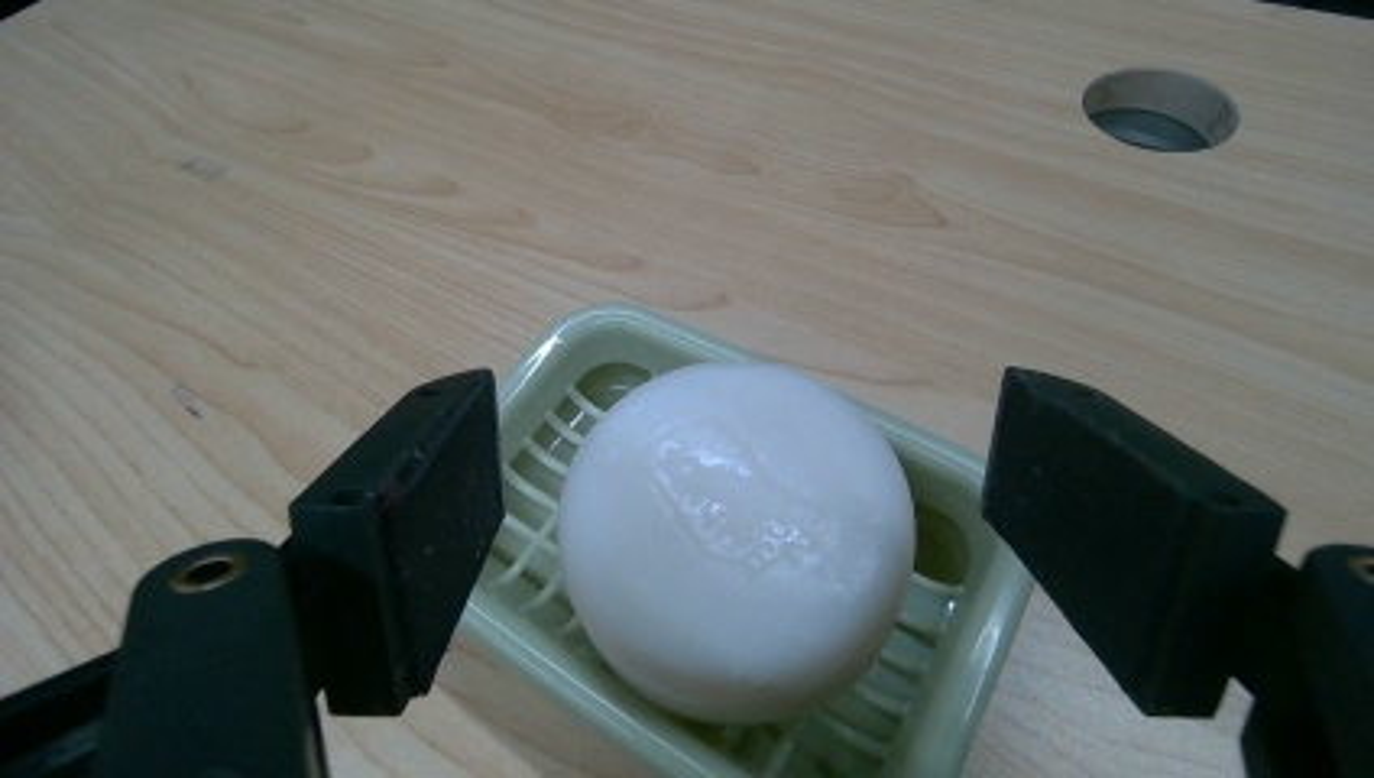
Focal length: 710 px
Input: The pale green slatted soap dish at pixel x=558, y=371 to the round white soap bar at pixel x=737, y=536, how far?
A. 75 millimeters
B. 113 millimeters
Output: A. 75 millimeters
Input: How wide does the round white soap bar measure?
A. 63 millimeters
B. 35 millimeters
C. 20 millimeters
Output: A. 63 millimeters
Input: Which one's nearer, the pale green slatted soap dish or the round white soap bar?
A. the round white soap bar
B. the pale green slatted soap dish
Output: A. the round white soap bar
